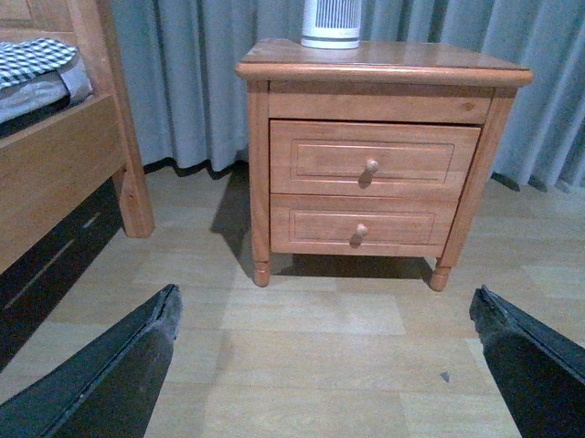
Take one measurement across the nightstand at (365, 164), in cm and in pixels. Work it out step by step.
Physical span ≈ 42.2 cm
Edges: (250, 162), (489, 168)
Span in the image = √((489 - 250)² + (168 - 162)²) = 239 px
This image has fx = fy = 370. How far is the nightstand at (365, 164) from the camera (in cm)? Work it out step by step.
Distance from the camera = focal length · physical span / span in the image = 370 · 42.2 / 239 = 65.3 cm
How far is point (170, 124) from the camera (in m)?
1.17
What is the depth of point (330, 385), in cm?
62.3
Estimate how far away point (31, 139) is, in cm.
54.4
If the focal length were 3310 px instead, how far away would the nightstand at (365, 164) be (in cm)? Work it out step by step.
Distance from the camera = focal length · physical span / span in the image = 3310 · 42.2 / 239 = 584.4 cm
